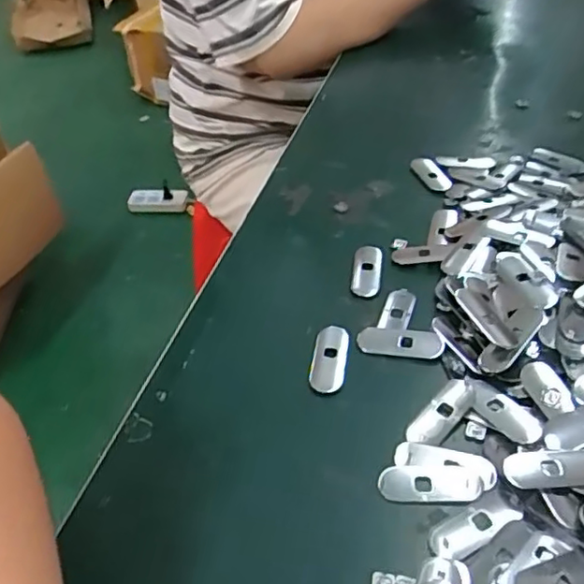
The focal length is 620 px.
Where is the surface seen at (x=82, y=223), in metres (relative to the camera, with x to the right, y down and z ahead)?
(-0.561, -0.184, 1.651)

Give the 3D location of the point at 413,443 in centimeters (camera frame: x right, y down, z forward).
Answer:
(6.4, 8.0, 32.5)

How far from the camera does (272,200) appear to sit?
497 mm

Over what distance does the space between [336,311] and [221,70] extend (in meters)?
0.549

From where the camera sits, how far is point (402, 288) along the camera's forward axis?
1.346 ft

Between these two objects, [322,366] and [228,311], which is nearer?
[322,366]

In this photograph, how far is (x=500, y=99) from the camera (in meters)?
0.594

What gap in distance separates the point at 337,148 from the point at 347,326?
0.211 m

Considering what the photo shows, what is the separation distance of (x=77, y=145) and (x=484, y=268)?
1798mm

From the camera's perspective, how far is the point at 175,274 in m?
1.453

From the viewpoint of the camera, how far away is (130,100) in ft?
6.958

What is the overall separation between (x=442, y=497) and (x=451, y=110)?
40.4 centimetres

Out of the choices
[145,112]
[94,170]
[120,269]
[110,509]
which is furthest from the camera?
[145,112]

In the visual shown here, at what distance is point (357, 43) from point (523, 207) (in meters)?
0.358

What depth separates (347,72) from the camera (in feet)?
2.245

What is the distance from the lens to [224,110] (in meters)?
0.874

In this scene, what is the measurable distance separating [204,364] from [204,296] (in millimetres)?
60

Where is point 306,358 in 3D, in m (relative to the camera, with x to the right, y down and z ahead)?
(0.009, 0.041, 0.377)

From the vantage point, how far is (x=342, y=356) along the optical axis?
372 millimetres

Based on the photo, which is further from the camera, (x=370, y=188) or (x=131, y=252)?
(x=131, y=252)

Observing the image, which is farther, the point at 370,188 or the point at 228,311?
the point at 370,188

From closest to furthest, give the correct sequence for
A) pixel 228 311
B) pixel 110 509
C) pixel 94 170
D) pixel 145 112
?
pixel 110 509
pixel 228 311
pixel 94 170
pixel 145 112

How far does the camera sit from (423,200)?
0.484 m
